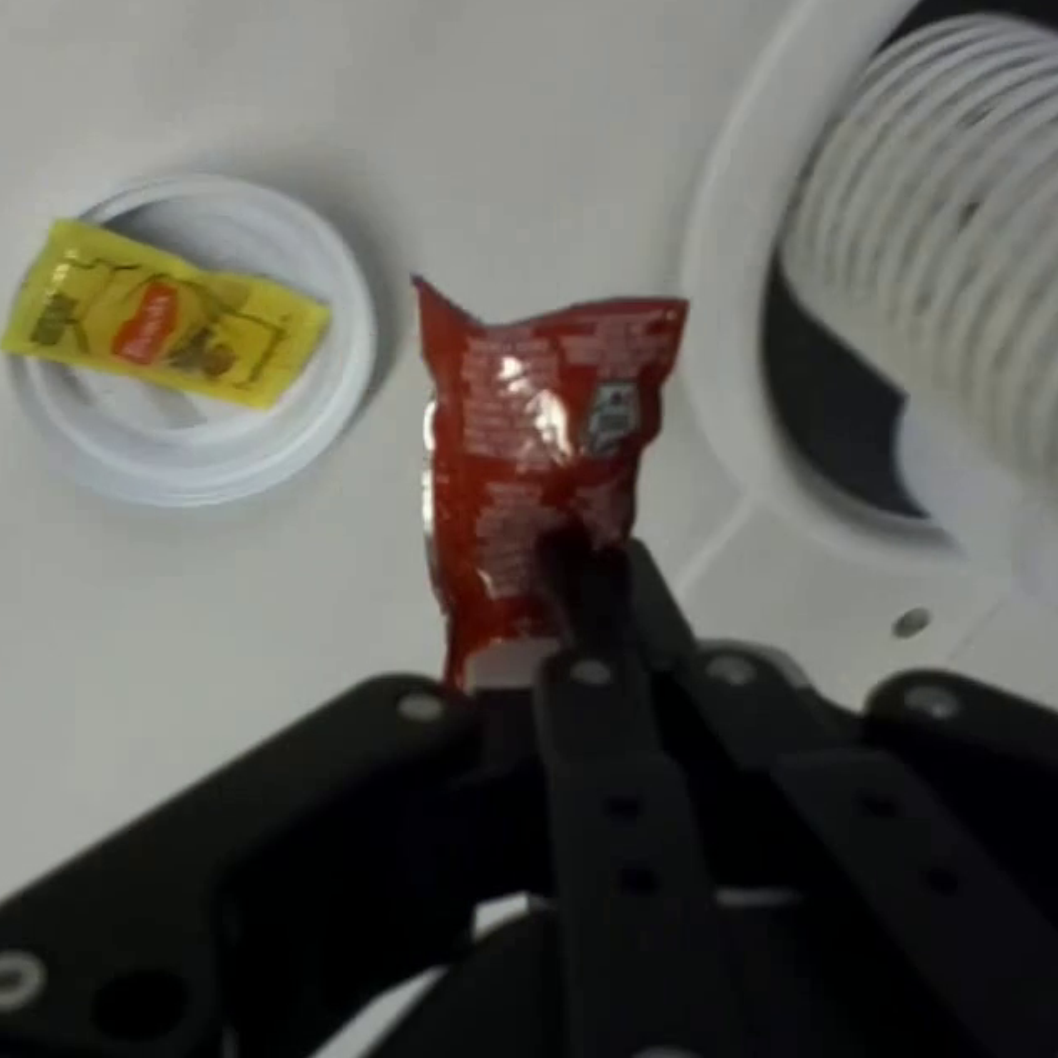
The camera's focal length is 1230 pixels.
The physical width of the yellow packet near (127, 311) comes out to 34 millimeters.
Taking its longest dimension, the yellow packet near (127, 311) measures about 79 millimeters.
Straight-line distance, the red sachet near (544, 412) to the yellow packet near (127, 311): 184 millimeters.
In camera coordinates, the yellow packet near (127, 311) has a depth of 310 millimeters.
